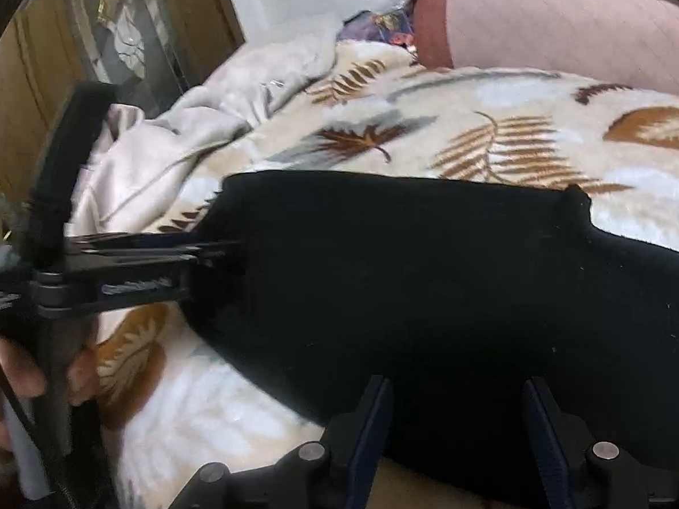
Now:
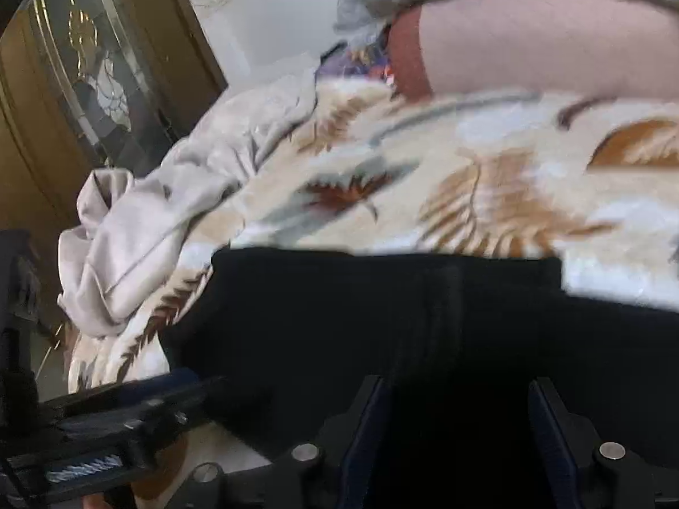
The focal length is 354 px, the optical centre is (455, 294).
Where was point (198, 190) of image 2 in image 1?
[209, 126]
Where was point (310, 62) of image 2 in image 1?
[333, 24]
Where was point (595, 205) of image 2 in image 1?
[609, 169]
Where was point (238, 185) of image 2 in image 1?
[250, 128]
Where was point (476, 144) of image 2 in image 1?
[495, 107]
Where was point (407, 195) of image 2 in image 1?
[422, 144]
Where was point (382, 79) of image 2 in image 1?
[404, 46]
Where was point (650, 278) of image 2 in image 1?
[662, 233]
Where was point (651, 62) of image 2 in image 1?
[671, 58]
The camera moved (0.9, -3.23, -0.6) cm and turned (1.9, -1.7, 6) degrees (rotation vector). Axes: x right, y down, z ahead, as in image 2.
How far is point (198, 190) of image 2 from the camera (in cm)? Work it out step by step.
Same point in image 1: (209, 126)
Lens distortion: too large to triangulate
Depth by eye: about 33.5 cm
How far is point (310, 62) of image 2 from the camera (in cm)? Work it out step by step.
Same point in image 1: (333, 24)
Lens distortion: too large to triangulate
Depth by eye: about 62.3 cm
